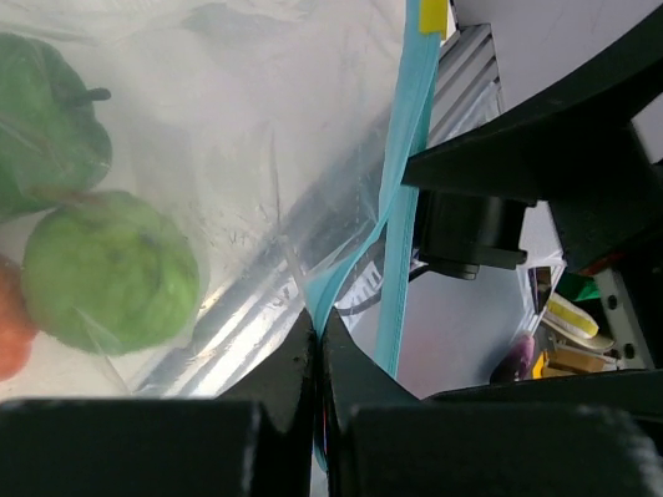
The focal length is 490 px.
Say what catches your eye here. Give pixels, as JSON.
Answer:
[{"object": "clear zip-top bag", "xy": [232, 115]}, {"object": "teal zipper", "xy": [400, 201]}]

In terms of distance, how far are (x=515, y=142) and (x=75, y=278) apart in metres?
0.252

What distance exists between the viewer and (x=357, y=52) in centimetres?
45.2

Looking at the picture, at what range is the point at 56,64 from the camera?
27.4cm

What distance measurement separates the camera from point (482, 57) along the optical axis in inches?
24.30

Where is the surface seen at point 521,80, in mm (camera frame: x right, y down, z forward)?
(252, -223, 648)

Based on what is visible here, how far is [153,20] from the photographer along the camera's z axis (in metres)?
0.310

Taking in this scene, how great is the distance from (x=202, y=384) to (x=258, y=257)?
108mm

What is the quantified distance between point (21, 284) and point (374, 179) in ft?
1.005

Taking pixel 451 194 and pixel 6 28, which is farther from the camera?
pixel 451 194

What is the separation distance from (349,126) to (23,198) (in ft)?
0.919

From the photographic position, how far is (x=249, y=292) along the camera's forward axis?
0.393 m

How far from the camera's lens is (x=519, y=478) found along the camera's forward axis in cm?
3.1

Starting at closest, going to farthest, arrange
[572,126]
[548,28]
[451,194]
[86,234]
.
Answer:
[572,126], [86,234], [451,194], [548,28]

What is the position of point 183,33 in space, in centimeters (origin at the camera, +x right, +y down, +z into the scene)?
(-10.1, -14.8, 33.3)

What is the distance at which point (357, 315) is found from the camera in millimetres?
502

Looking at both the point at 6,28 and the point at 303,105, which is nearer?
the point at 6,28

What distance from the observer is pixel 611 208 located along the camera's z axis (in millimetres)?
201
